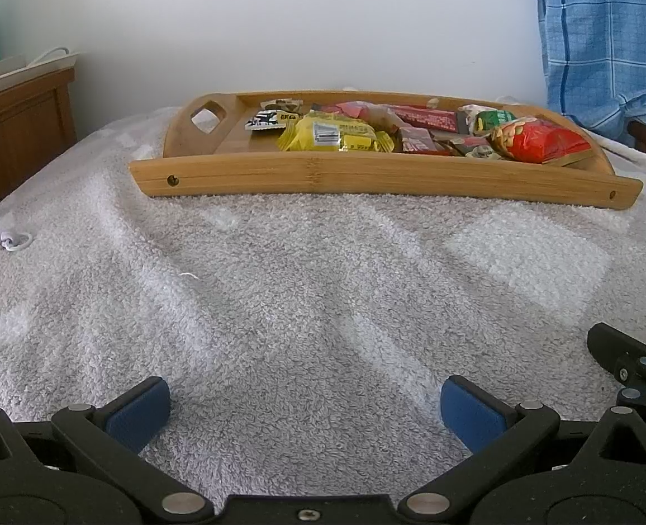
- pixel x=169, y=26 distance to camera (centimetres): 58.6
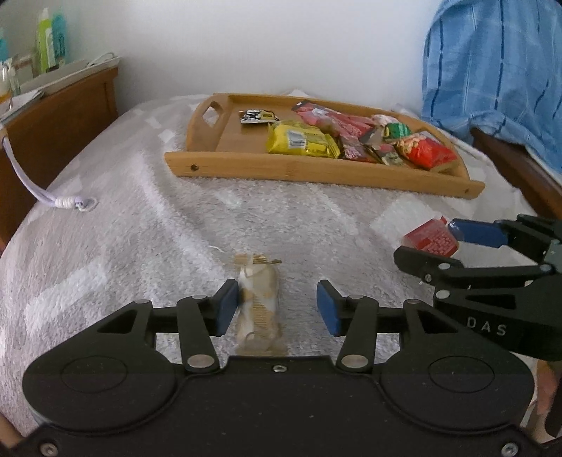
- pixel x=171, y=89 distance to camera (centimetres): 58.6
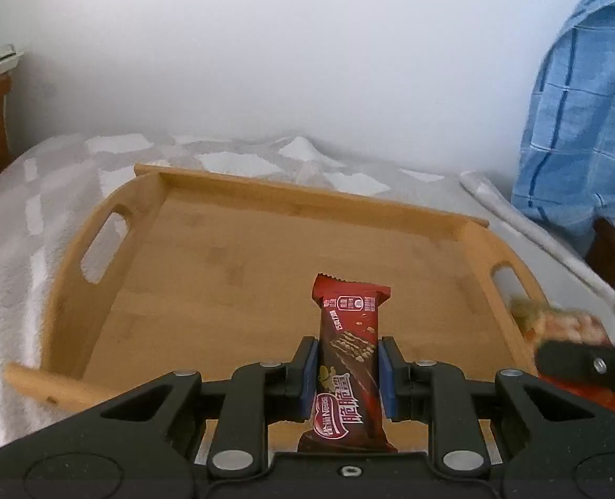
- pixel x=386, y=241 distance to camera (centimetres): 36.8
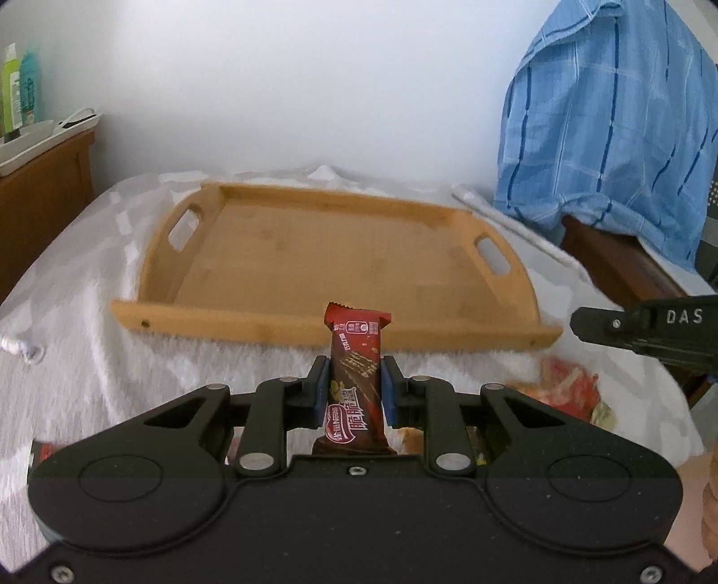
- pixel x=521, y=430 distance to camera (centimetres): 6.6
